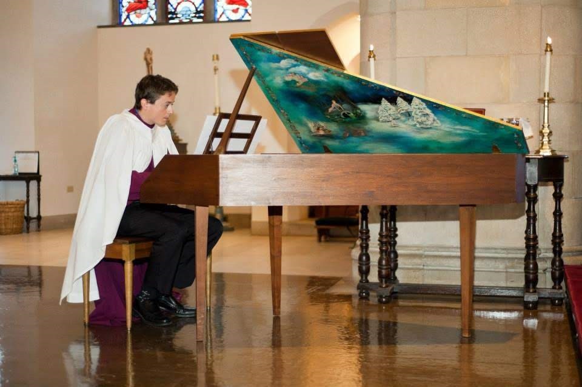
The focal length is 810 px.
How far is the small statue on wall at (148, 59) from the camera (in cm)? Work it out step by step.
Opposite edges: (148, 47), (148, 74)
Physical size ≈ 39.1 cm
Size in the image = 74 − 47 = 27 px
Depth = focal length × physical size ÷ size in the image = 810 × 39.1 ÷ 27 = 1173.0 cm
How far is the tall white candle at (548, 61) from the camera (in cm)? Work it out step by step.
Opposite edges: (549, 36), (547, 92)
Physical size ≈ 34.2 cm
Size in the image = √((549 − 547)² + (92 − 36)²) = 56 px
Depth = focal length × physical size ÷ size in the image = 810 × 34.2 ÷ 56 = 494.7 cm
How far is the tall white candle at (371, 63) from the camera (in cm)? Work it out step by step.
Opposite edges: (371, 43), (371, 79)
Physical size ≈ 22.3 cm
Size in the image = 79 − 43 = 36 px
Depth = focal length × physical size ÷ size in the image = 810 × 22.3 ÷ 36 = 501.8 cm
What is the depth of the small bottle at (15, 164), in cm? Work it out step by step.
Opposite edges: (15, 154), (15, 174)
Physical size ≈ 28.5 cm
Size in the image = 174 − 154 = 20 px
Depth = focal length × physical size ÷ size in the image = 810 × 28.5 ÷ 20 = 1154.2 cm
